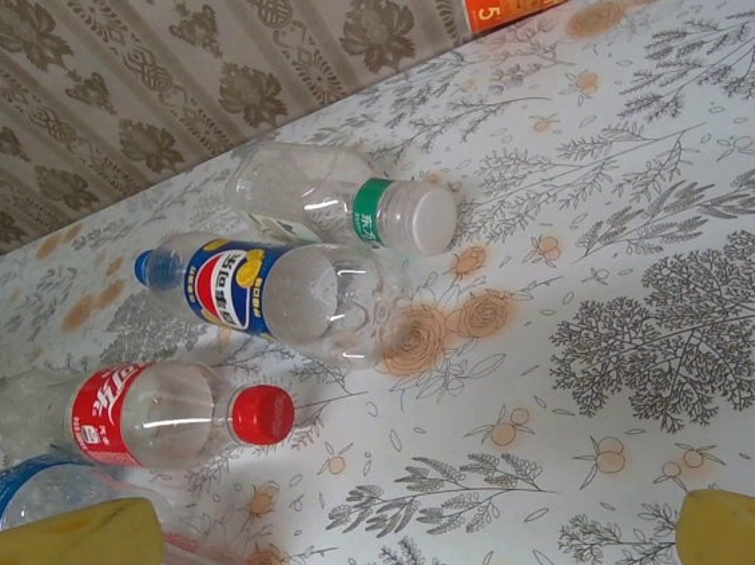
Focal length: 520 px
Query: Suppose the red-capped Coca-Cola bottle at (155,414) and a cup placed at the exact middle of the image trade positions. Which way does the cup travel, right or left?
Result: left
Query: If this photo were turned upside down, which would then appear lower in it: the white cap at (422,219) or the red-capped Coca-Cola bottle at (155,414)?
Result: the white cap
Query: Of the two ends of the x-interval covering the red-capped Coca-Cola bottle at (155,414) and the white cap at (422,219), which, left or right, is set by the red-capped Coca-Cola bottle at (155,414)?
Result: left
